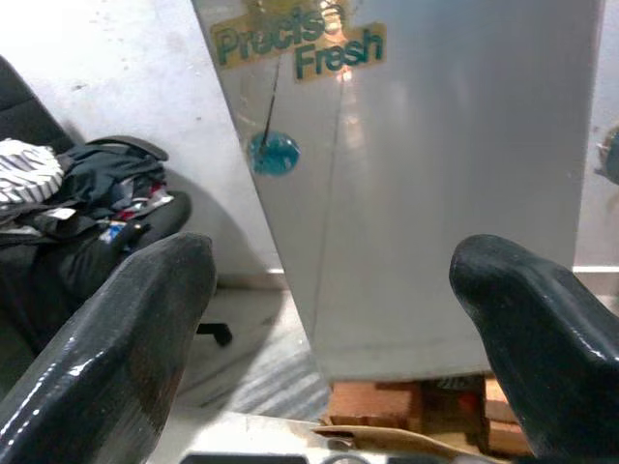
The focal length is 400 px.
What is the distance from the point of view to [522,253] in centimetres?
8.0

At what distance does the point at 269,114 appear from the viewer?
1.527ft

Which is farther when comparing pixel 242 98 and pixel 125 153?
pixel 125 153

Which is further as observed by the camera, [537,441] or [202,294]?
[202,294]

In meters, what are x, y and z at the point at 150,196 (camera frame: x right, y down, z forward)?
(-0.445, -0.097, 1.093)

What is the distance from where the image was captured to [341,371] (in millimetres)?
736

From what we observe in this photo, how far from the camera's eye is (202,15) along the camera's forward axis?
424 mm

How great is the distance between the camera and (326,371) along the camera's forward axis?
2.431 ft

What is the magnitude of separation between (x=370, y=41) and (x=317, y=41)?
0.06 meters

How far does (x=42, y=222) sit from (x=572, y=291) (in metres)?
1.02

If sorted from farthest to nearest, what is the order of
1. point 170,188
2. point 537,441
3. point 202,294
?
point 170,188 → point 202,294 → point 537,441

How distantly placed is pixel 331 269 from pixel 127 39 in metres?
0.91

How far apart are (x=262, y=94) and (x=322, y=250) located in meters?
0.24

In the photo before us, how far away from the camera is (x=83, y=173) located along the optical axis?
101.0 centimetres

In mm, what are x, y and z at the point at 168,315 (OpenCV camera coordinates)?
(-26, 16, 73)

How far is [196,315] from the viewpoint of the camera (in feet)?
0.30

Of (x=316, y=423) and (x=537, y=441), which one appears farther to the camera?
(x=316, y=423)

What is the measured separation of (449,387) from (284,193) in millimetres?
681

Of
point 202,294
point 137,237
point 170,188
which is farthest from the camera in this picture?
point 170,188

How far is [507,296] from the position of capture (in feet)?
0.26

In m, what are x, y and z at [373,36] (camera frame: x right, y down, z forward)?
(0.070, -0.213, 0.422)

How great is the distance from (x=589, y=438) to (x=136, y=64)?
126.4cm

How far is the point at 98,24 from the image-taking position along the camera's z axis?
1059 millimetres
